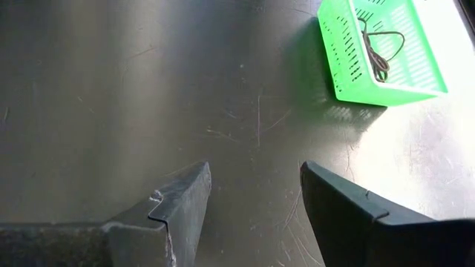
* **pre-approach TCP alignment for the green basket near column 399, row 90:** 14.1 cm to the right, 1.6 cm up
* **the green basket distance from lens:** 22.4 cm
